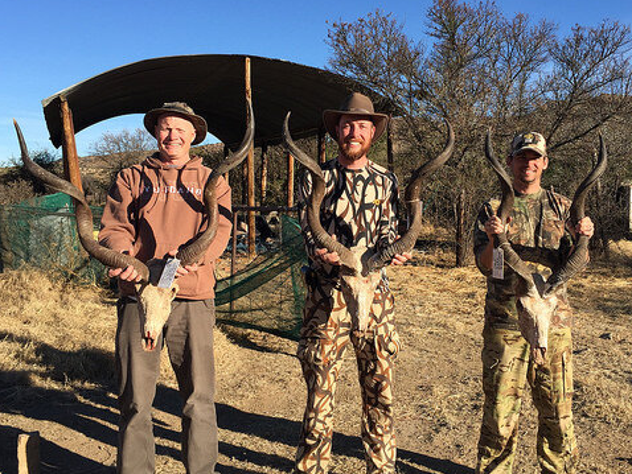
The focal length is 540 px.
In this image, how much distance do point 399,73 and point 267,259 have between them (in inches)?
362

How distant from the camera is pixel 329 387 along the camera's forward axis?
3.56 m

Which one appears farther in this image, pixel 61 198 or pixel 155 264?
pixel 61 198

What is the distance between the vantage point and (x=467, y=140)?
13.7m

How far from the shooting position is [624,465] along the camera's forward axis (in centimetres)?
417

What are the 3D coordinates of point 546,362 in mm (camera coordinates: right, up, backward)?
(1487, -807, -3448)

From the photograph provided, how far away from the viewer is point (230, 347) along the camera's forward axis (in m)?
7.20

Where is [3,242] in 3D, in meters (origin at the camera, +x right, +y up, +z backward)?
(-6.09, -0.09, -10.70)

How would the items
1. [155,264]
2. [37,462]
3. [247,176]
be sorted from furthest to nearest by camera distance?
[247,176], [37,462], [155,264]

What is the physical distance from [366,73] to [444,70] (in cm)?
217

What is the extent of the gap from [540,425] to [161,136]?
318 cm

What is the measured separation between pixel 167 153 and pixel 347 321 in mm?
1626

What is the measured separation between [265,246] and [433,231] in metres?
6.68

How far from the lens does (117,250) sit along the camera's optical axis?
11.1ft

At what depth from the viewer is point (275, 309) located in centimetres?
731

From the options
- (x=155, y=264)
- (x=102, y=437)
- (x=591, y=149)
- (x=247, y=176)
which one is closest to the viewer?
(x=155, y=264)

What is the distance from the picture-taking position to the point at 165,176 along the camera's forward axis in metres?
3.53

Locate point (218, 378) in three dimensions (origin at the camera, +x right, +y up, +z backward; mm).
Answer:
(-1107, -1610, -6260)

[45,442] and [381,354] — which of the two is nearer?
[381,354]

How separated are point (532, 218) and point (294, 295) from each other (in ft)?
13.3

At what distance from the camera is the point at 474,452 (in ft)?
14.6

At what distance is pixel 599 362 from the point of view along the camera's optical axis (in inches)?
263

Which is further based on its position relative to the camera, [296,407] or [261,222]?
[261,222]
